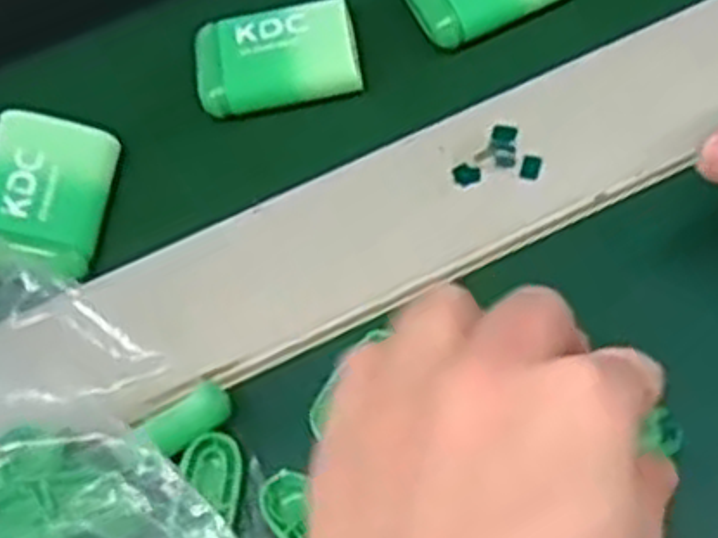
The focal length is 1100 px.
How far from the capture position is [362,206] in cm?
33.8

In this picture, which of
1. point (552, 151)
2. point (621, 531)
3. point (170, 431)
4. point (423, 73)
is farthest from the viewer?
point (423, 73)

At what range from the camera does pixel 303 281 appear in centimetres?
32.8

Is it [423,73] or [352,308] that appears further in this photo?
[423,73]

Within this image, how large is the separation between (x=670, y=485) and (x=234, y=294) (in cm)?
13.5

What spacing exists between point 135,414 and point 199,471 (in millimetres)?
24

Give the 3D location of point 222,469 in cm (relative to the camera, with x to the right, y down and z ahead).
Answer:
(-3.5, 5.4, 30.0)

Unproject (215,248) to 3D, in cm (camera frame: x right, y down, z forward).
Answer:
(-4.0, -0.6, 33.2)

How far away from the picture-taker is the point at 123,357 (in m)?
0.31

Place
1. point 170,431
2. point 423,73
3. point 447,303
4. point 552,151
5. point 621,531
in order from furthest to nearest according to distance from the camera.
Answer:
1. point 423,73
2. point 552,151
3. point 170,431
4. point 447,303
5. point 621,531

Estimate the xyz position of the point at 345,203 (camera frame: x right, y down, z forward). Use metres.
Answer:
(-0.003, -0.020, 0.339)

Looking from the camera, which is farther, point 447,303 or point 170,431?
point 170,431

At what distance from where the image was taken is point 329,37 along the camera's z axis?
362 mm

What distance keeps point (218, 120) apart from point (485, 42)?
0.297ft

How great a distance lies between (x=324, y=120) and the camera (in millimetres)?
368

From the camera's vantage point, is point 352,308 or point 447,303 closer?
point 447,303

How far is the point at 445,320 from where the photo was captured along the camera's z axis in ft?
0.81

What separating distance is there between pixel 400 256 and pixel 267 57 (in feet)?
0.27

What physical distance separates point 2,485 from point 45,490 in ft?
0.03

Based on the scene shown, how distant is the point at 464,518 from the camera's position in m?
0.20

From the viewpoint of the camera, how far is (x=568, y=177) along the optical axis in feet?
1.08

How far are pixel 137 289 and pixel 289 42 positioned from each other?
0.10 metres

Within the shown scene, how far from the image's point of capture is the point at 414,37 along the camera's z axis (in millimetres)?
373
